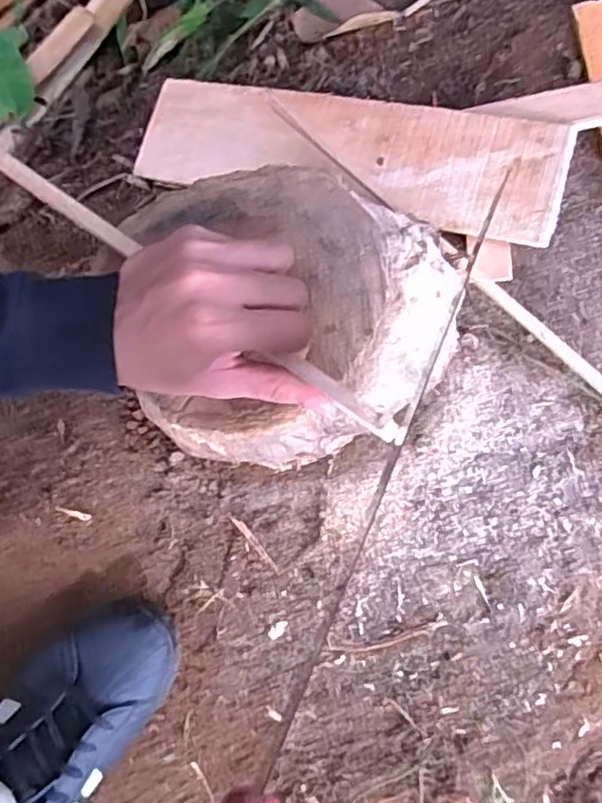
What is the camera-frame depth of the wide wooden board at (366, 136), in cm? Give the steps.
Edges: (149, 119), (563, 194)
Actual span across the line of sight ≈ 37.5 cm
Span in the image = √((563 − 149)² + (194 − 119)²) = 421 px
Focal length ≈ 640 px
Depth = focal length × actual span ÷ span in the image = 640 × 37.5 ÷ 421 = 57.0 cm
